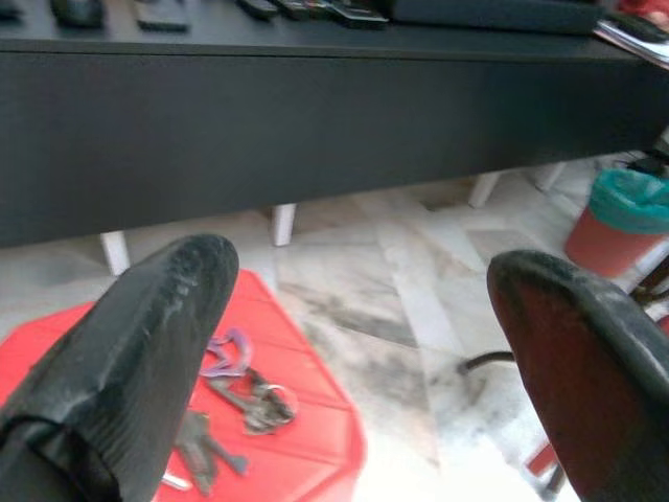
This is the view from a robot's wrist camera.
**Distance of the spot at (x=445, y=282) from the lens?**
about 115.9 centimetres

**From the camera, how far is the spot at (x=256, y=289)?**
about 46.7 centimetres

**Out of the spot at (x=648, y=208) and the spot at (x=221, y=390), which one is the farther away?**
the spot at (x=648, y=208)

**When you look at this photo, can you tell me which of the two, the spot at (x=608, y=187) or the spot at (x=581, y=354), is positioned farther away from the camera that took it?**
the spot at (x=608, y=187)

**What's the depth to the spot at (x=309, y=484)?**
about 33.9 centimetres

